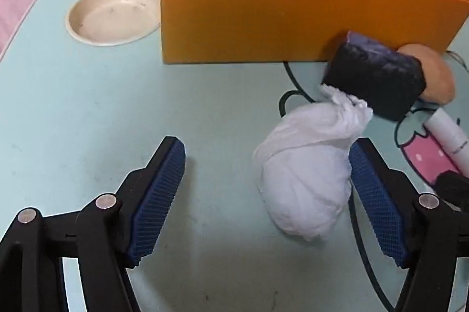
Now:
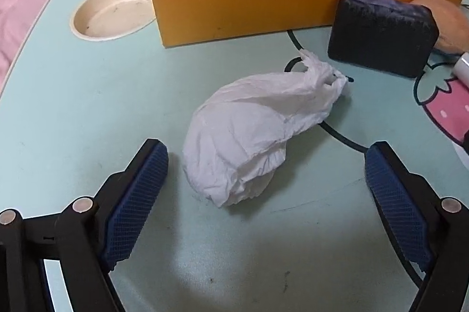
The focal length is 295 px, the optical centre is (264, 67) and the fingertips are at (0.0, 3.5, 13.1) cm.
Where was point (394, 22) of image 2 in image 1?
[387, 72]
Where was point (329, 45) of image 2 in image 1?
[323, 81]
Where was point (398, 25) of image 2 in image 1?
[390, 74]
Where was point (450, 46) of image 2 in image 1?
[430, 96]
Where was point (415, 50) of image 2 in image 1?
[401, 98]
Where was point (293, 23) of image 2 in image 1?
[291, 55]
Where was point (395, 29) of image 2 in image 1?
[387, 77]
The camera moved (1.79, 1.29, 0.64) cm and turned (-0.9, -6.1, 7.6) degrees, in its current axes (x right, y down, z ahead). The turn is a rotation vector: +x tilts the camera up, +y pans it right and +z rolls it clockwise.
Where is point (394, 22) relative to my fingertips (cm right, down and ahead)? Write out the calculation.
Same point in image 1: (387, 72)
Lens distortion: noticeable, but triangulation still works here
Corrected for the turn = (387, 72) rotated by (0.9, 6.1, -7.6) degrees = (425, 48)
Disparity in x = 425 − 394 = 31 px
Pixels from centre = 425 − 264 = 161 px
Depth = (focal length × move right − pixels from centre × move ahead) ÷ disparity = (295 × 1.79 − 161 × 0.64) ÷ 31 = (528.05 − 103.04) ÷ 31 = 425.01 ÷ 31 = 13.7 cm
Right of the camera ≈ 6.6 cm
Down from the camera ≈ -2.3 cm
From the fingertips = (right, down, depth) − fingertips = (6.6, -2.3, 13.7) − (0.0, 3.5, 13.1) = (6.6, -5.8, 0.6) cm
Between the fingers? no
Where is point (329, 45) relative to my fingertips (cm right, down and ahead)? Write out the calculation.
Same point in image 1: (323, 81)
Lens distortion: small
Corrected for the turn = (323, 81) rotated by (0.9, 6.1, -7.6) degrees = (357, 66)
Disparity in x = 357 − 329 = 28 px
Pixels from centre = 357 − 264 = 93 px
Depth = (focal length × move right − pixels from centre × move ahead) ÷ disparity = (295 × 1.79 − 93 × 0.64) ÷ 28 = (528.05 − 59.52) ÷ 28 = 468.53 ÷ 28 = 16.7 cm
Right of the camera = (x − centre x) × depth ÷ focal length = (329 − 264) × 16.7 ÷ 295 = 3.7 cm
Down from the camera = (y − centre y) × depth ÷ focal length = (45 − 67) × 16.7 ÷ 295 = -1.2 cm
From the fingertips = (right, down, depth) − fingertips = (3.7, -1.2, 16.7) − (0.0, 3.5, 13.1) = (3.7, -4.7, 3.6) cm
Between the fingers? no
